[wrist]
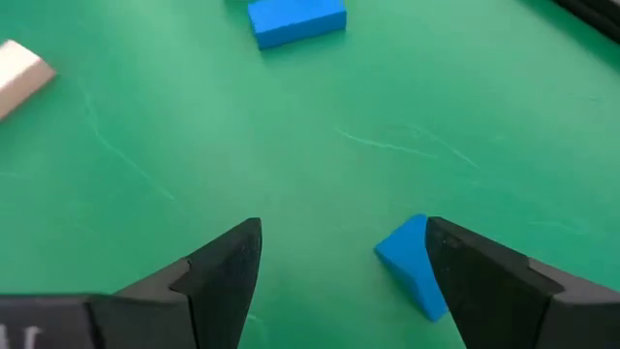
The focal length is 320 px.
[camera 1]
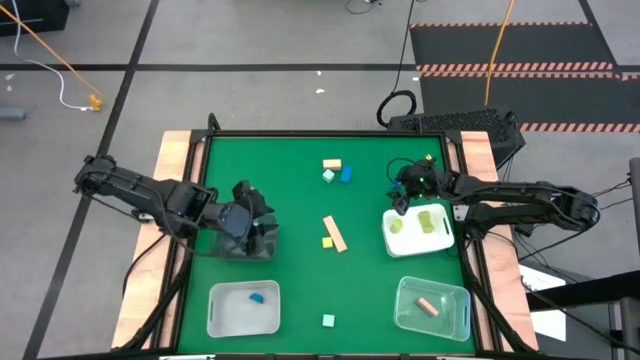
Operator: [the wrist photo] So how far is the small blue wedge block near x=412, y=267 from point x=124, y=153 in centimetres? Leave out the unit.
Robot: 16.5
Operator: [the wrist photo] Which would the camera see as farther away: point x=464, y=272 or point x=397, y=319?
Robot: point x=397, y=319
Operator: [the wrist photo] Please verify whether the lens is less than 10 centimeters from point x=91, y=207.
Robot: No
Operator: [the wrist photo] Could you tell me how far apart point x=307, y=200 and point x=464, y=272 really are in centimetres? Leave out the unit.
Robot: 9.1
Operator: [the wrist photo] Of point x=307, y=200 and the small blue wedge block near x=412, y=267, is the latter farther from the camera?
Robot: No
